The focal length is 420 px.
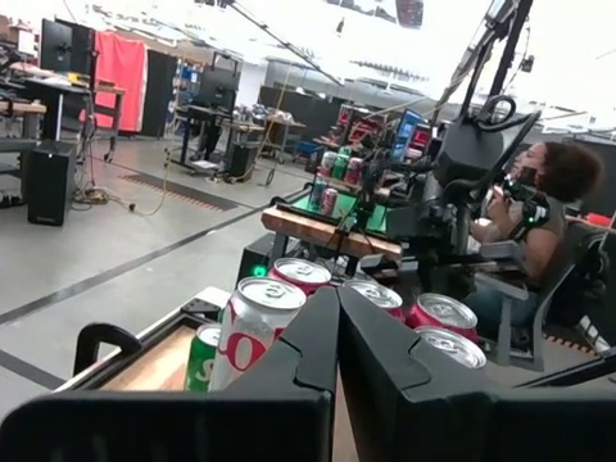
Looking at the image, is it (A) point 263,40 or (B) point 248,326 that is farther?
(A) point 263,40

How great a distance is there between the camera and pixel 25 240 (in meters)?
2.793

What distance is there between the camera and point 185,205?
14.748ft

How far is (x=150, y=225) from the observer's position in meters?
3.688

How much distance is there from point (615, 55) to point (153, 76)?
551.9 cm

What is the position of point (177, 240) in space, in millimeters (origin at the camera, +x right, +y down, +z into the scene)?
(-1097, 80, 3473)

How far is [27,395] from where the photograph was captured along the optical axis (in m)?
1.558

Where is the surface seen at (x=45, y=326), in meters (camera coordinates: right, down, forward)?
(-1.283, 0.466, 1.986)

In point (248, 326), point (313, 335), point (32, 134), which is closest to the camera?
point (313, 335)

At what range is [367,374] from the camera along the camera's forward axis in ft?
0.243

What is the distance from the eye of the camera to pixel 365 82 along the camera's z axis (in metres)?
5.310

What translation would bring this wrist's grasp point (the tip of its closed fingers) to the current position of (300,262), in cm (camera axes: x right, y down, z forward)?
(-1.5, 1.1, 29.8)

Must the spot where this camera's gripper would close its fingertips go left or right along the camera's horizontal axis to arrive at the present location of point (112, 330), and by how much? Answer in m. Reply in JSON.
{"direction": "left", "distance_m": 0.310}

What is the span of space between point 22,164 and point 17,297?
1.478 meters

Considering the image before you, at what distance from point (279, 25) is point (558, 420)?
5.914 m

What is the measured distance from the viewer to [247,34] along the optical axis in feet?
17.776

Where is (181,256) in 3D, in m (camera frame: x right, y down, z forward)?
(-0.983, 0.193, 3.208)

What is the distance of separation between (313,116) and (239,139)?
1.071m

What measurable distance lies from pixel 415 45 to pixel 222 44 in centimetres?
248.8

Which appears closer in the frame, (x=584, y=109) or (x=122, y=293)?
(x=122, y=293)

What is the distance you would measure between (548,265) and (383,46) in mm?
4086

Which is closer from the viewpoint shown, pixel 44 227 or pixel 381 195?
pixel 381 195

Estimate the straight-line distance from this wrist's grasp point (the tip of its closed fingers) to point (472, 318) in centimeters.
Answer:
29.8

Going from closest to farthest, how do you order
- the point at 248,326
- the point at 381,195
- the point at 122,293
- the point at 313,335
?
the point at 313,335 → the point at 248,326 → the point at 381,195 → the point at 122,293

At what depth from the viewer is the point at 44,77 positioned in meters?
3.465

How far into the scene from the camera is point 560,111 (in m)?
4.674

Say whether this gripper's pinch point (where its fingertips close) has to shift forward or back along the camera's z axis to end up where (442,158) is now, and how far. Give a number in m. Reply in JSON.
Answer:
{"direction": "forward", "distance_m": 0.319}
